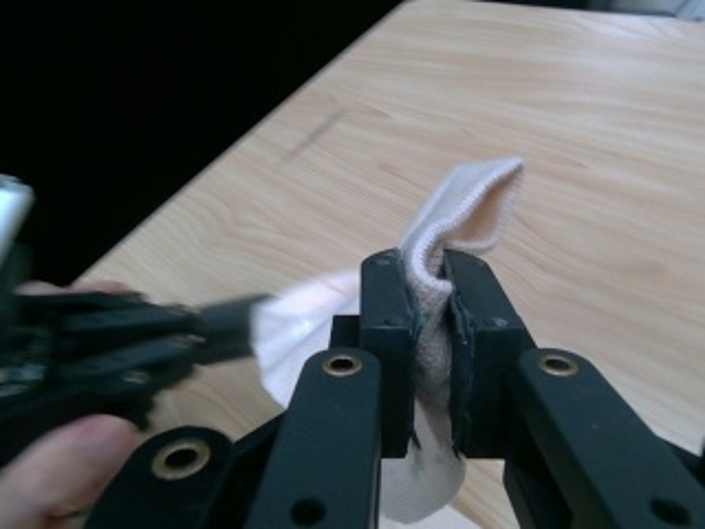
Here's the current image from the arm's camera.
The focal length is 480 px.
Measure how much further back pixel (675, 393) is relative to pixel (591, 426).
A: 9.0 centimeters
B: 16.1 centimeters
C: 2.8 centimeters
D: 5.1 centimeters
B: 16.1 centimeters

Tell me if pixel (459, 58) is nearer to the camera than 35 centimeters.
A: Yes
B: No
B: No

Give me the range from the camera to pixel (472, 349).
A: 7.4 centimeters
B: 3.4 centimeters
A: 7.4 centimeters

